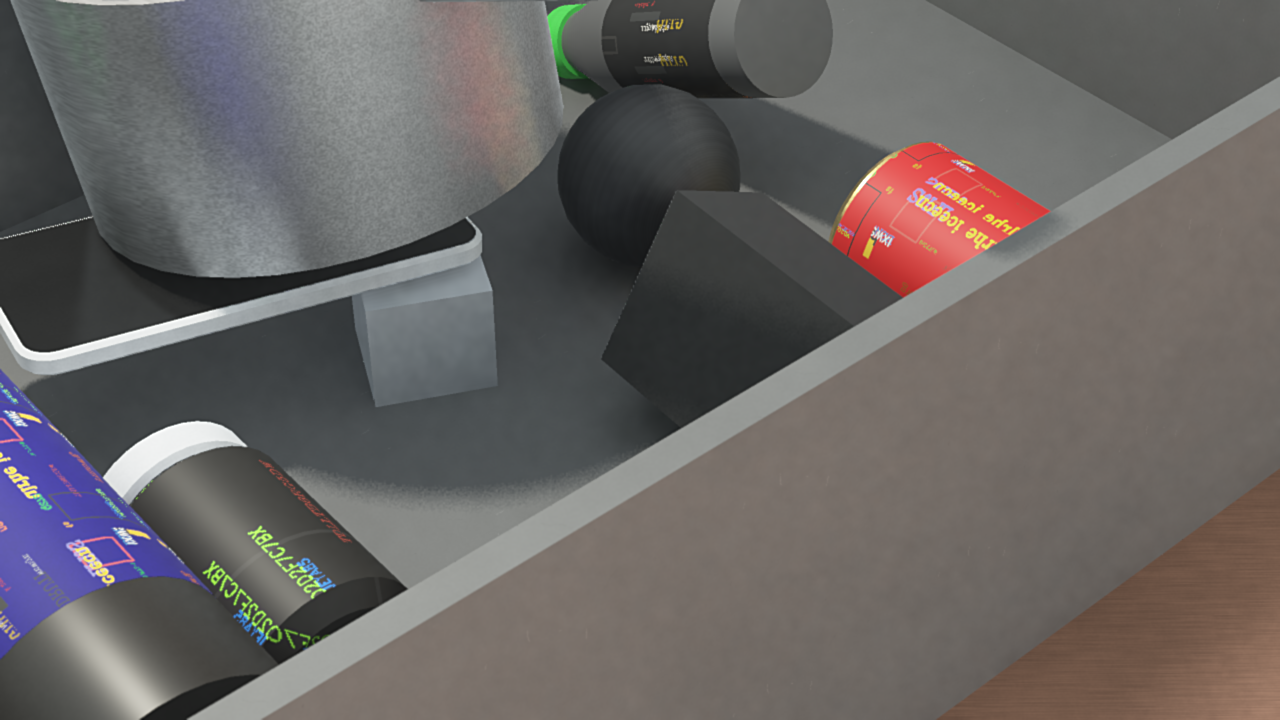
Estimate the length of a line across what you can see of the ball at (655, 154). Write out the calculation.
Actual span ≈ 6.5 cm
Edge pixels: (570, 222), (712, 110)
Span in the image = sqrt((712 - 570)^2 + (222 - 110)^2) = 181 px
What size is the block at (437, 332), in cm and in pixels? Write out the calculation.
Actual span ≈ 4.6 cm
Edge pixels: (361, 352), (493, 319)
Span in the image = sqrt((493 - 361)^2 + (352 - 319)^2) = 136 px
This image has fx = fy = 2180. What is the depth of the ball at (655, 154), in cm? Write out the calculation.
Distance = focal length * actual span / span in the image = 2180 * 6.5 / 181 = 78.3 cm
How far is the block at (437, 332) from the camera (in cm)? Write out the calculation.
Distance = focal length * actual span / span in the image = 2180 * 4.6 / 136 = 73.7 cm
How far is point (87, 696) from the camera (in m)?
0.492
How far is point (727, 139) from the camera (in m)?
0.782
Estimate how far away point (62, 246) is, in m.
0.726
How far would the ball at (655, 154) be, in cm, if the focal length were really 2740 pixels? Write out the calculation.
Distance = focal length * actual span / span in the image = 2740 * 6.5 / 181 = 98.4 cm
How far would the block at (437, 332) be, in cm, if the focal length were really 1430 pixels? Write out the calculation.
Distance = focal length * actual span / span in the image = 1430 * 4.6 / 136 = 48.4 cm
